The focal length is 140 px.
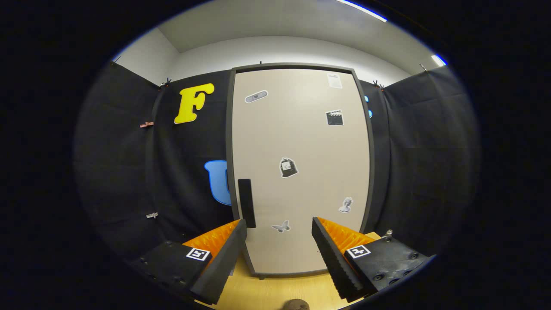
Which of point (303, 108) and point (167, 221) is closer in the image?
point (303, 108)

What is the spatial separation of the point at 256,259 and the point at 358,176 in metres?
0.464

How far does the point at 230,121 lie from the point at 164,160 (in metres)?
0.662

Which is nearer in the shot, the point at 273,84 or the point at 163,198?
the point at 273,84

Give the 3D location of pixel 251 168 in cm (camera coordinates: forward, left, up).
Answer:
(35.3, 7.1, -2.2)

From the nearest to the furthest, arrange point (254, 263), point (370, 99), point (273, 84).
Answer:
point (273, 84) → point (254, 263) → point (370, 99)

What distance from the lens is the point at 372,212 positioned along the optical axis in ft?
2.823

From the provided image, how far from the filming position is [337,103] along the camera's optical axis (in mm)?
325

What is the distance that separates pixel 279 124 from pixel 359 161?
0.780 ft

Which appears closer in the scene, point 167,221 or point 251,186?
point 251,186

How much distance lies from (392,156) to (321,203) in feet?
2.825

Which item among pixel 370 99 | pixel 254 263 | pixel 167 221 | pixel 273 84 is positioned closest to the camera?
pixel 273 84

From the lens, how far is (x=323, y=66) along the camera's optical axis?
12.39 inches

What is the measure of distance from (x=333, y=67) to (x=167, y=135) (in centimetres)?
94.4

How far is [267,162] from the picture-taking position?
0.349 metres

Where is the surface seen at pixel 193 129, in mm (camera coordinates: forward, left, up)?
(706, 507, 209)

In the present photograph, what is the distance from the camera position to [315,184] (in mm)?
347

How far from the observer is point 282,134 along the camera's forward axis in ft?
1.121

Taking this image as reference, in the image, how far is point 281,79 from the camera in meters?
0.327

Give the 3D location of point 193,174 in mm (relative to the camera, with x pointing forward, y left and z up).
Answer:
(714, 502, -91)

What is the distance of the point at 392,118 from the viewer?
75.0 centimetres

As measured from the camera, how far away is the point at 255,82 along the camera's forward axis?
0.332m

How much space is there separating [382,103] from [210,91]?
125.7 cm
